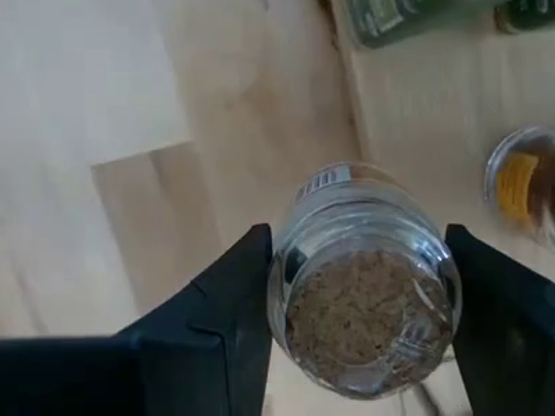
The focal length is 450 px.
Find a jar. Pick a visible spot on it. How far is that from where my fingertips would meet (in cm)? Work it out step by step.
Where the fingertips would meet: at (358, 245), depth: about 10.9 cm
Jar: at (364, 293), depth: about 7.5 cm
Ahead = object depth - fingertip depth = 7.5 - 10.9 = -3.4 cm
Right of the fingertips: about -0.2 cm
Down from the fingertips: about 0.2 cm
Distance = sqrt(ahead^2 + right^2 + down^2) = sqrt((-3.4)^2 + (-0.2)^2 + 0.2^2) = 3.4 cm
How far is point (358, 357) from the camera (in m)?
0.076
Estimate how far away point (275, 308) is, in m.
0.079
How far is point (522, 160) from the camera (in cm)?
15.2
